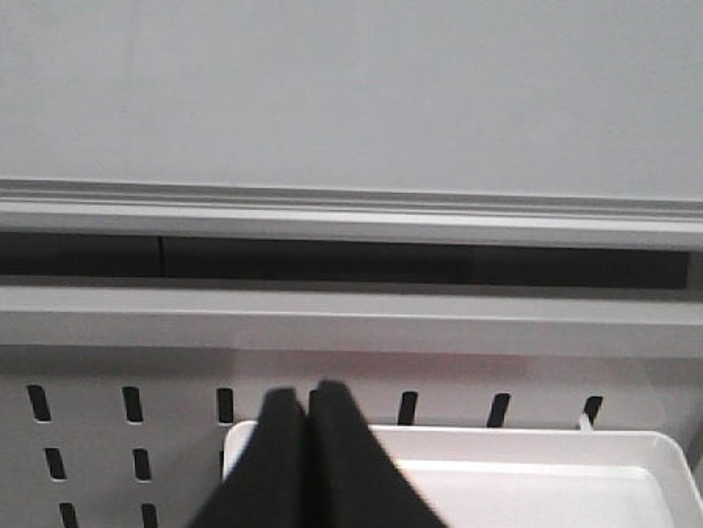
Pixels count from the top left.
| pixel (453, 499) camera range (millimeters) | 350 |
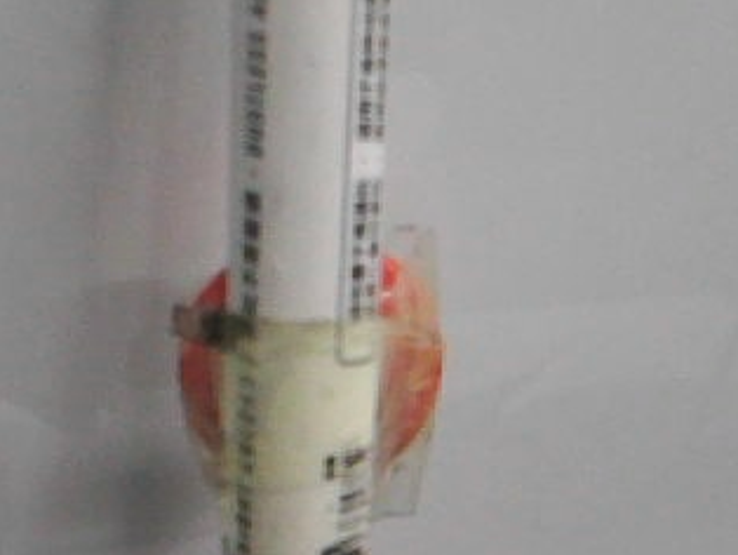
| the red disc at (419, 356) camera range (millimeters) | 121 |
